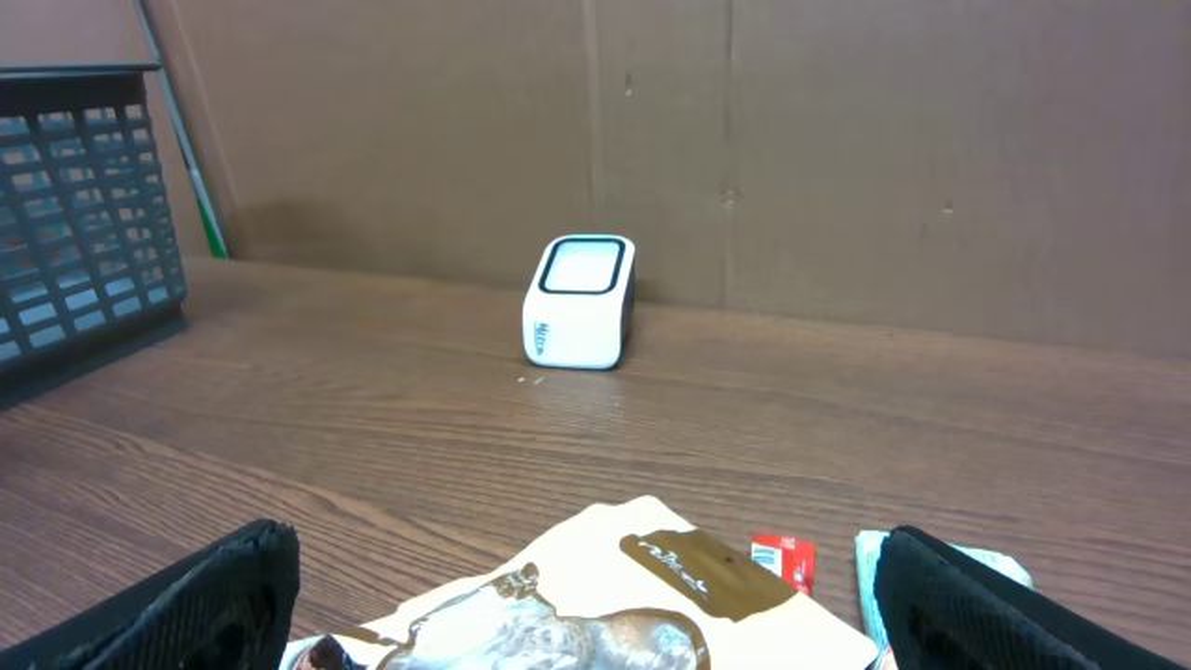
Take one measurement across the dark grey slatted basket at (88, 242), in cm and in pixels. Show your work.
True size ~ 26.0 cm
Edge pixels: (93, 67), (93, 341)
Size in the image = 341 - 67 = 274 px
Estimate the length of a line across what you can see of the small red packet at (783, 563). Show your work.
True size ~ 3.2 cm
Edge pixels: (753, 560), (814, 567)
Size in the image = sqrt((814 - 753)**2 + (567 - 560)**2) = 61 px
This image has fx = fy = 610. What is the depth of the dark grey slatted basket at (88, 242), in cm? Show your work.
Distance from the camera = focal length * true size / size in the image = 610 * 26.0 / 274 = 57.9 cm
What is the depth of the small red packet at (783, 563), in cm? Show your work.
Distance from the camera = focal length * true size / size in the image = 610 * 3.2 / 61 = 32.0 cm
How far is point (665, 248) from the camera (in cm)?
65.1
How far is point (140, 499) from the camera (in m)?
0.413
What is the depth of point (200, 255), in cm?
104.5
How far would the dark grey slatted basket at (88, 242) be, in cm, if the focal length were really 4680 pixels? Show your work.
Distance from the camera = focal length * true size / size in the image = 4680 * 26.0 / 274 = 444.1 cm
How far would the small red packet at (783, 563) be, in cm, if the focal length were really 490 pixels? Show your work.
Distance from the camera = focal length * true size / size in the image = 490 * 3.2 / 61 = 25.7 cm
